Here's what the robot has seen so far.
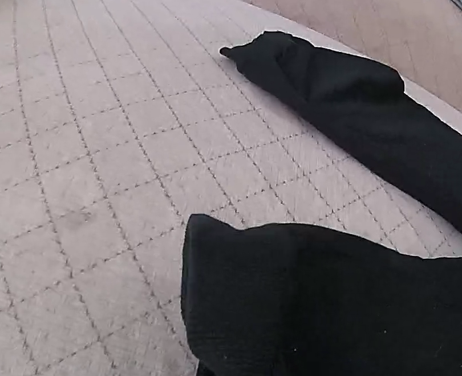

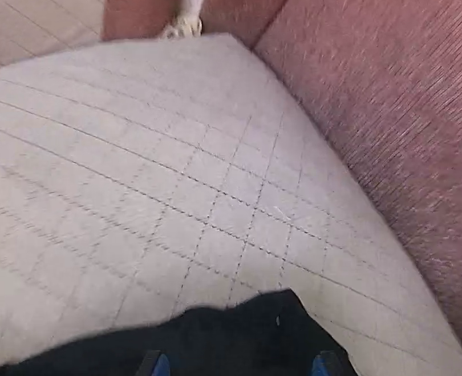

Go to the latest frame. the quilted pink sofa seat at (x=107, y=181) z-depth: 0.286 m
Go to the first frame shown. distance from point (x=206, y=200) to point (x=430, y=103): 0.437 m
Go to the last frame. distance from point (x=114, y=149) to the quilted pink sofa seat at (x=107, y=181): 0.039 m
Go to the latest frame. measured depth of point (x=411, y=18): 0.370 m
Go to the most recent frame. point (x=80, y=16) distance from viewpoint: 0.412 m
